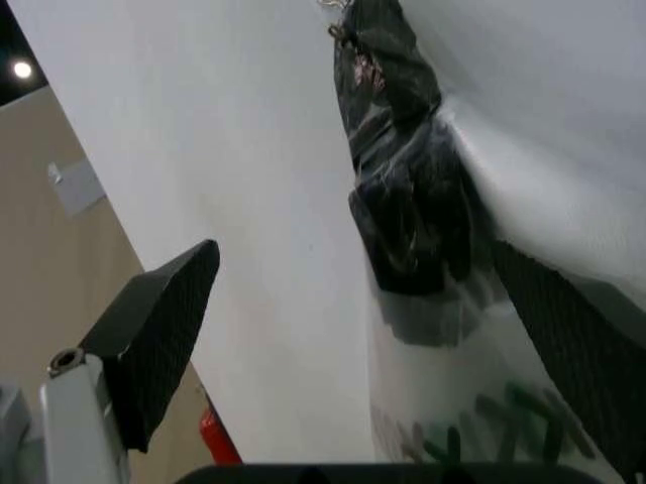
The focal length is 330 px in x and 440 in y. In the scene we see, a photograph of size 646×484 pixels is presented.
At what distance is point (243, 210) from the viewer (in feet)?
1.108

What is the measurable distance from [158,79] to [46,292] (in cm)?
170.8

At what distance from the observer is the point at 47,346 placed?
62.47 inches

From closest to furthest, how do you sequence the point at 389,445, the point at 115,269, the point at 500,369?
the point at 500,369
the point at 389,445
the point at 115,269

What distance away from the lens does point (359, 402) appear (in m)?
0.302

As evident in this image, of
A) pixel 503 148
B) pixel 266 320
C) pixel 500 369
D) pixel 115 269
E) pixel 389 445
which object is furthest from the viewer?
pixel 115 269

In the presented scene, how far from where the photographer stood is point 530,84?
12.8cm

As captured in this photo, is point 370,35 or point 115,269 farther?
point 115,269

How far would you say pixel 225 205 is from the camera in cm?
36.4

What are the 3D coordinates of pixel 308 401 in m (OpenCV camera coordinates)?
(-0.013, 0.140, 0.385)

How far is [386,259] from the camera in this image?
0.160 metres

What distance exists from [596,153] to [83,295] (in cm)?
206.5

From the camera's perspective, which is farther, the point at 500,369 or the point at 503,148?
the point at 500,369

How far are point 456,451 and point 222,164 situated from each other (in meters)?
0.278

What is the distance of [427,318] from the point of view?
0.164 m

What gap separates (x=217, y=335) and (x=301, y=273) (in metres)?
0.325

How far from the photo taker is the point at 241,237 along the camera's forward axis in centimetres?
36.1

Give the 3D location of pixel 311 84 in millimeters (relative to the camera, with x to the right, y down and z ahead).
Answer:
(-5, -76, 211)

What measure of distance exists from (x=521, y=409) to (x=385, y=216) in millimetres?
94

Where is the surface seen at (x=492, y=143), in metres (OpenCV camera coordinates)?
(0.065, -0.028, 0.122)

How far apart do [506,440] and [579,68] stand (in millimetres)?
127

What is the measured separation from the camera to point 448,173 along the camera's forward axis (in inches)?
5.16

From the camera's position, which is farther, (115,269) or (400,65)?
(115,269)
